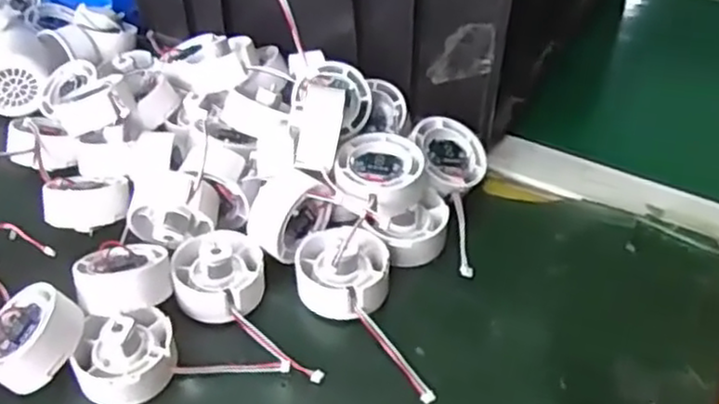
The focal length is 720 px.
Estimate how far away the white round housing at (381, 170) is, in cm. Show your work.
Edge pixels: (333, 174), (427, 175)
Real size ≈ 5.9 cm
Apparent size = sqrt((427 - 333)^2 + (175 - 174)^2) = 94 px
Depth = focal length * real size / apparent size = 720 * 5.9 / 94 = 45.2 cm
